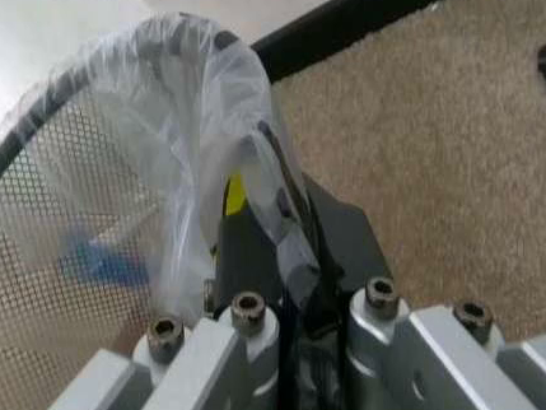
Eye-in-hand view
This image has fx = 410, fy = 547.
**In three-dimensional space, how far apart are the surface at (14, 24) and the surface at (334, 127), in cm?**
Straight line: 40.0 centimetres.

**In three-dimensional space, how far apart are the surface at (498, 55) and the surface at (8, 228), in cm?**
Straight line: 41.0 centimetres.

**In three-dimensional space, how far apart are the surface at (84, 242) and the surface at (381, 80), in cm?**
Straight line: 33.6 centimetres.

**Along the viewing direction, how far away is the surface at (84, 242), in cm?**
Somewhere near 21.8 centimetres.

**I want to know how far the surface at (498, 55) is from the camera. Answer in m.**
The camera is 0.395 metres from the surface at (498, 55).

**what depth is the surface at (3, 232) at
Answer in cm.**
The surface at (3, 232) sits about 19.8 centimetres away.

